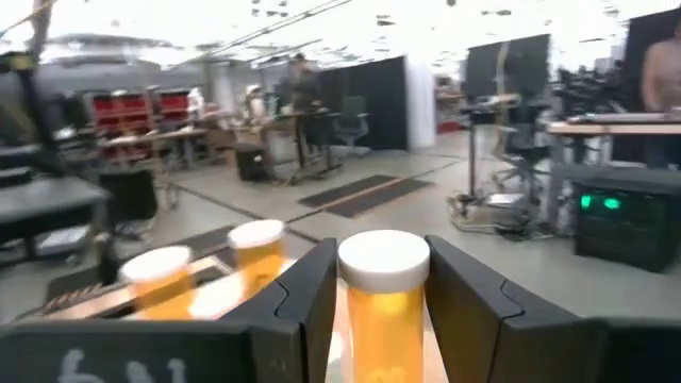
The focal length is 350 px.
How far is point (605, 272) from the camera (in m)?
2.039
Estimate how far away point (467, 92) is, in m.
2.866
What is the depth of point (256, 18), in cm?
546.4
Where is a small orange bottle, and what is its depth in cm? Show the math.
Location: (384, 303)
Edges: (348, 306), (422, 306)
Size in the image = 422 − 348 = 74 px
Actual size ≈ 2.1 cm
Depth = focal length × actual size / size in the image = 350 × 2.1 / 74 = 9.9 cm
